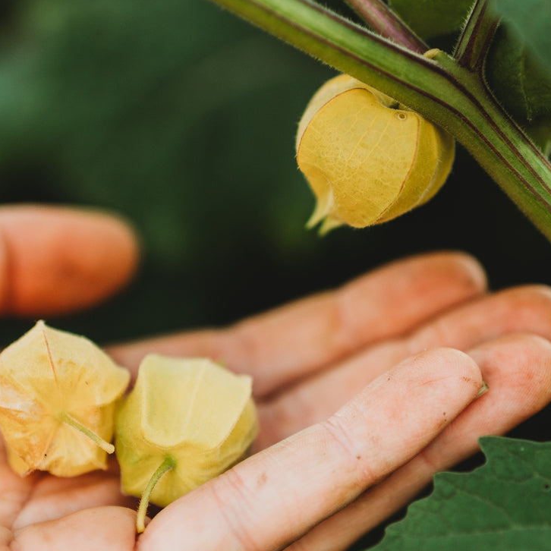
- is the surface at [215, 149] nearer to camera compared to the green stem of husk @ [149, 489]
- Nope
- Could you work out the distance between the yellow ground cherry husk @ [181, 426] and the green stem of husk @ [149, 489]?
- Roughly 0.018 m
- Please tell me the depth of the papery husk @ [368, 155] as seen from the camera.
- Roughly 0.240 m
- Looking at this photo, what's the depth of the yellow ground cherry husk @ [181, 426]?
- Roughly 0.261 m
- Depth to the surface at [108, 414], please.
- Roughly 0.269 m
